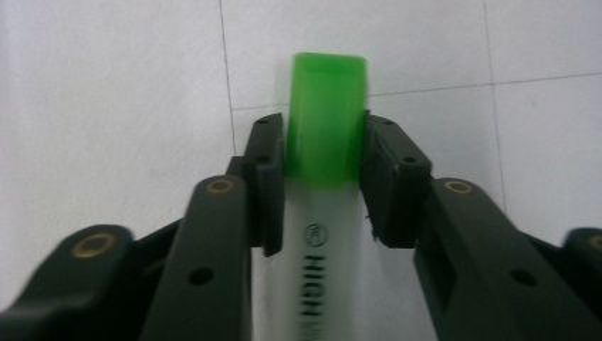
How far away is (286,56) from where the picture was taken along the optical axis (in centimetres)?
11.0

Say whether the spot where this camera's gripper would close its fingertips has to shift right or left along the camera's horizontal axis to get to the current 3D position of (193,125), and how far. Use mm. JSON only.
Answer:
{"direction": "left", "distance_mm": 43}

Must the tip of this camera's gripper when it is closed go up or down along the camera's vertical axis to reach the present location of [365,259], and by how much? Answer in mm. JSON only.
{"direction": "down", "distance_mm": 34}

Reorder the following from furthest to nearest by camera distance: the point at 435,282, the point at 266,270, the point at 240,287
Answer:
the point at 266,270
the point at 435,282
the point at 240,287

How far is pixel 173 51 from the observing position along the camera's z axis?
11.1 cm

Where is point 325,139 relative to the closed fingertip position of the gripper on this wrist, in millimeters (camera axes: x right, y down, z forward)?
(3, -4, -17)

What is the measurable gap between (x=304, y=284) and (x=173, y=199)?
55mm

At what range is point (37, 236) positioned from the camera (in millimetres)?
110

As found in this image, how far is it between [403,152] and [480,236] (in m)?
0.028

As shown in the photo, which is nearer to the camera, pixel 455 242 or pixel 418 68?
pixel 455 242

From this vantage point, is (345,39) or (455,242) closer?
(455,242)

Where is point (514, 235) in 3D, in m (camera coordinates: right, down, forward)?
(0.044, 0.013, 0.063)

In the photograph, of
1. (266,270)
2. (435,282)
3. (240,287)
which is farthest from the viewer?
(266,270)

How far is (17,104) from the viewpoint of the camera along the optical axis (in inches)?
4.37

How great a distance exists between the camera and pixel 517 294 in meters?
0.051

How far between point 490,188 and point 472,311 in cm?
6.5

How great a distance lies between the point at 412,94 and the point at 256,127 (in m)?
0.057

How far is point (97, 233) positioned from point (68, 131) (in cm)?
7.0

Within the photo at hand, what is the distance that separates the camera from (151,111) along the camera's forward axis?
0.362 feet

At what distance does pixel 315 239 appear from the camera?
0.317 ft

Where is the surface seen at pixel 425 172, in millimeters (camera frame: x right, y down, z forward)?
(31, 0, 78)

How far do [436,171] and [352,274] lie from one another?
47 millimetres

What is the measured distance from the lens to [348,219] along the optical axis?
0.323 ft

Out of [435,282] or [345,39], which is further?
[345,39]

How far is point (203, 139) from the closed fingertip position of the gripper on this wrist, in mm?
40

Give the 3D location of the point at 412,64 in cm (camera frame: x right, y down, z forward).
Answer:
(4.0, -3.8, 10.9)

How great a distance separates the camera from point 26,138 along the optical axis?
0.364 feet
